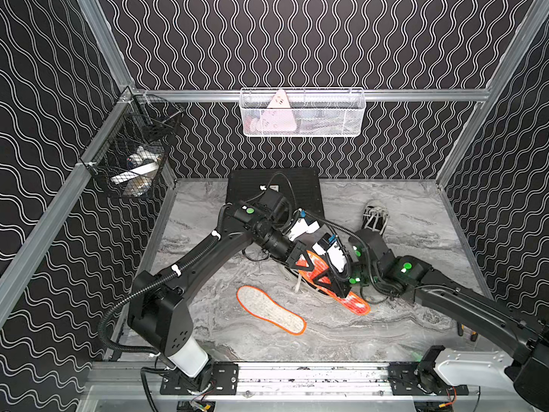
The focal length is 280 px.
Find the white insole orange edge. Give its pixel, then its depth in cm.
(256, 301), 89.1 cm
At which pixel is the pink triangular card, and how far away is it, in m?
(285, 120), 0.889 m
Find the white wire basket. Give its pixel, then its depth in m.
(283, 111), 0.942 m
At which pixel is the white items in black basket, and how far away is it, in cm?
(142, 165), 76.3 cm
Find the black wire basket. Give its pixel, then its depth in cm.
(128, 158), 85.4 cm
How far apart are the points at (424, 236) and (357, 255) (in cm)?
57.3
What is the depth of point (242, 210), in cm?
58.4
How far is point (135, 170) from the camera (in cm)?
74.6
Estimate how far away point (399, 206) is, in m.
1.143
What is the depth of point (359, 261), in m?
0.606
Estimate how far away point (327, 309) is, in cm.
88.2
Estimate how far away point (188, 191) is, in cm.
119.8
